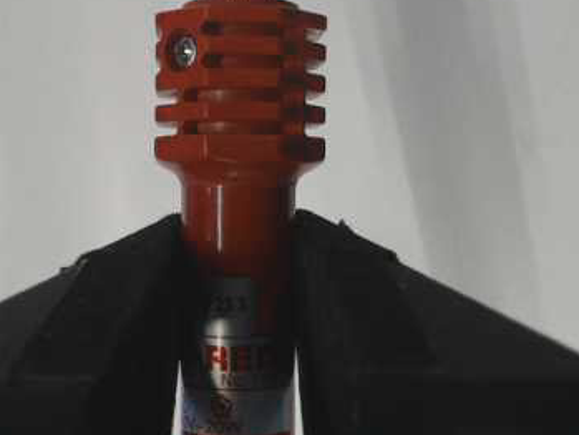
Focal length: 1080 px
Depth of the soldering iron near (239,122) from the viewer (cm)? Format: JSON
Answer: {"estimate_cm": 14.6}
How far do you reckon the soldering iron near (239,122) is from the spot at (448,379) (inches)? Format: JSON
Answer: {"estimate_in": 2.6}
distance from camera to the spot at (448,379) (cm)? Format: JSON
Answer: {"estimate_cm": 8.9}
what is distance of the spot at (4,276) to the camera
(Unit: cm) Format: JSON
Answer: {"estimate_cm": 22.3}
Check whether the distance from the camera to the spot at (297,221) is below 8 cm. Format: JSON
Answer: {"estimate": false}
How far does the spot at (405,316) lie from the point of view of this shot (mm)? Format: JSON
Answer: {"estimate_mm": 105}
